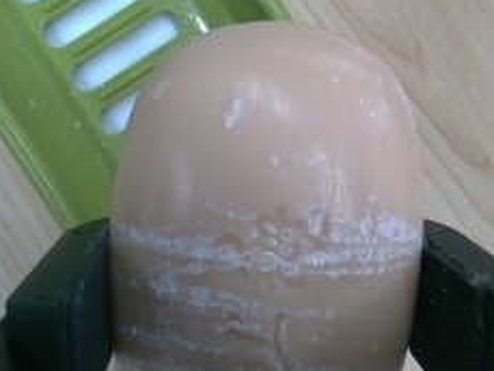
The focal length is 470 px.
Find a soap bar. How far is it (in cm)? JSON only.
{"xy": [266, 214], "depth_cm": 7.3}
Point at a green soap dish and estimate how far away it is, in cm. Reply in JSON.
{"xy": [55, 44], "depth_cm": 16.1}
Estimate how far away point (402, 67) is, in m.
0.179
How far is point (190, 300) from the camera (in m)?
0.077
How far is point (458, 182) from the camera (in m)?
0.182
